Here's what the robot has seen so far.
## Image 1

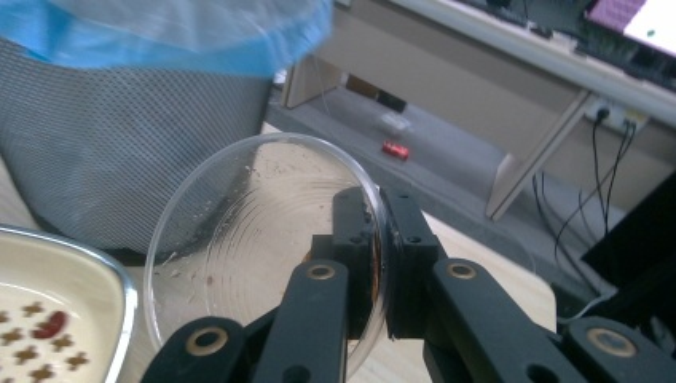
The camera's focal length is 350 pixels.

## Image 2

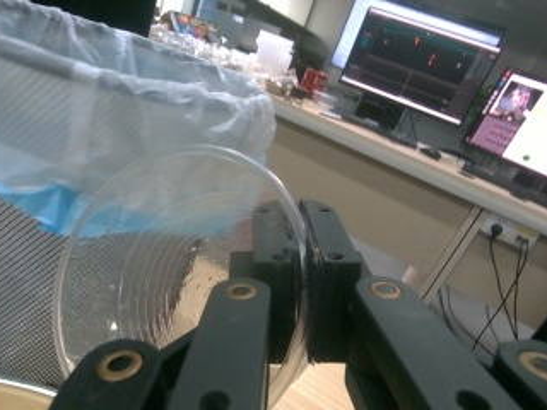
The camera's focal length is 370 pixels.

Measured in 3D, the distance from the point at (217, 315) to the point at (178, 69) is 0.34 meters.
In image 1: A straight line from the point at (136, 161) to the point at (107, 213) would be 0.05 meters long.
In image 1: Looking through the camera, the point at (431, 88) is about 1.43 meters away.
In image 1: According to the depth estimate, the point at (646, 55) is 1.30 meters from the camera.
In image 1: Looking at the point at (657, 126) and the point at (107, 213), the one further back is the point at (657, 126).
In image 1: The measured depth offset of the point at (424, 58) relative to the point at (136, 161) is 1.16 meters.
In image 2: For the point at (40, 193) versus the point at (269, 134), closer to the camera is the point at (40, 193).
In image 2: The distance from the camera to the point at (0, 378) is 0.17 meters.
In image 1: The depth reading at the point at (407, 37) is 1.37 meters.
